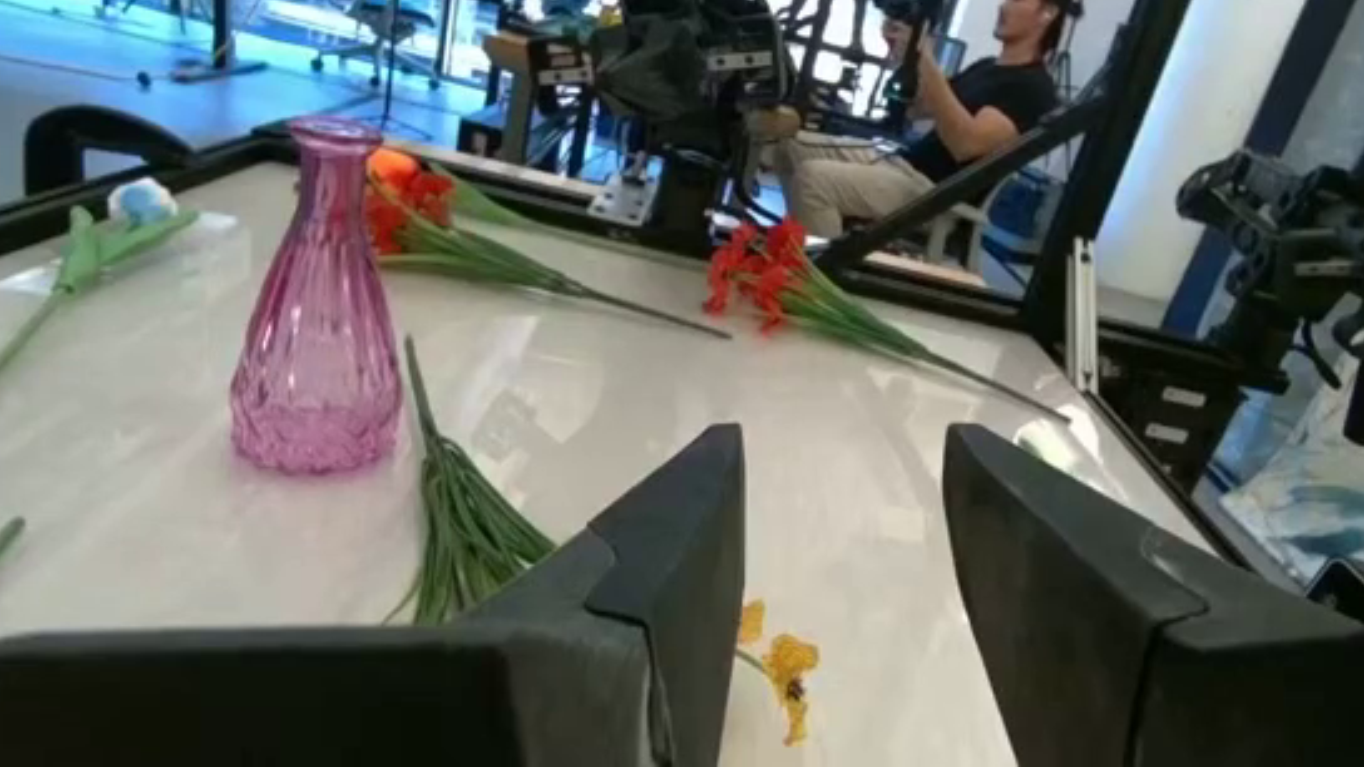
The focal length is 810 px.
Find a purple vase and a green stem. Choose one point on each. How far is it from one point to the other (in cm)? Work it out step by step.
Purple vase: pixel (319, 369), depth ~ 33.1 cm
Green stem: pixel (13, 530), depth ~ 27.7 cm
Gap in the image plane ~ 9.3 cm
Depth gap = 33.1 - 27.7 = 5.4 cm
Total distance = sqrt(gap in the image plane**2 + depth gap**2) = sqrt(9.3**2 + 5.4**2) = 10.8 cm
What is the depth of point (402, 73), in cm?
420.3
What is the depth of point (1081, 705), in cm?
6.9
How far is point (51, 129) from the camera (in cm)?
56.2
